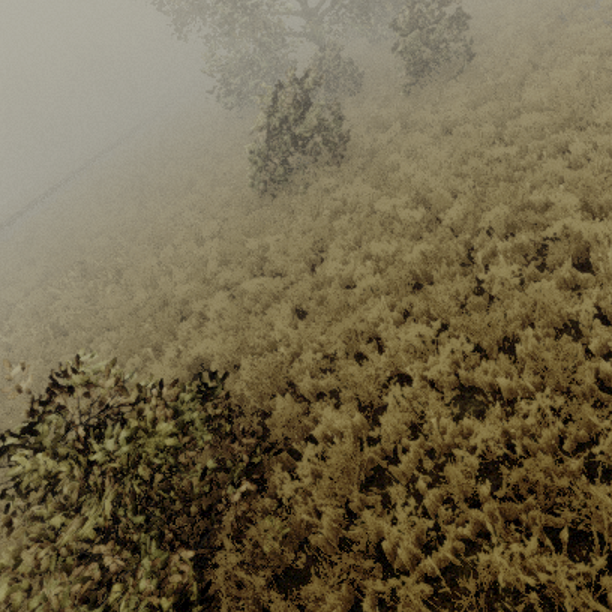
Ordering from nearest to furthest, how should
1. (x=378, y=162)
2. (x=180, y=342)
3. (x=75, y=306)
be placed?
(x=180, y=342) < (x=378, y=162) < (x=75, y=306)

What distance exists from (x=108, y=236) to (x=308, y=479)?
53.9ft

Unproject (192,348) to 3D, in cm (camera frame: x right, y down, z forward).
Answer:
(-210, 73, 910)

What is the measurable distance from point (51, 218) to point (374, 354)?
29.2 metres

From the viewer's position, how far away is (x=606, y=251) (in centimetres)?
650

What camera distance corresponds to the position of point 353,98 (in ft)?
60.4

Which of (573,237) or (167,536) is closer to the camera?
(167,536)

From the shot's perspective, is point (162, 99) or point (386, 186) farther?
point (162, 99)

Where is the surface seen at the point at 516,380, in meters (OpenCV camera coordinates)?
(2.47, 0.83, 5.74)

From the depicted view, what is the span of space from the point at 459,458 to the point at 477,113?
9800 millimetres

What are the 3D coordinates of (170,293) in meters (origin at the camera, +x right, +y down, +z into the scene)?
(-3.36, -0.38, 12.00)

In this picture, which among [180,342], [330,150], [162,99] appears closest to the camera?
[180,342]

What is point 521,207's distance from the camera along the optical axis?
8.44 m

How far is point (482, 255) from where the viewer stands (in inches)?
310

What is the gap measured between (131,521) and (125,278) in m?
10.4

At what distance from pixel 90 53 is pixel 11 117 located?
14.0m

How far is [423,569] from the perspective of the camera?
467 cm

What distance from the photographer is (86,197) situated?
2952 centimetres

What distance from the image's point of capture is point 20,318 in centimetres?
1574

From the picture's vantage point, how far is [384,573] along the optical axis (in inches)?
189

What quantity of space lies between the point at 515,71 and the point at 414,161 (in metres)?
4.63

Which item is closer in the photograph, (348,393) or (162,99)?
(348,393)

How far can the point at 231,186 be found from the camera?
16995mm
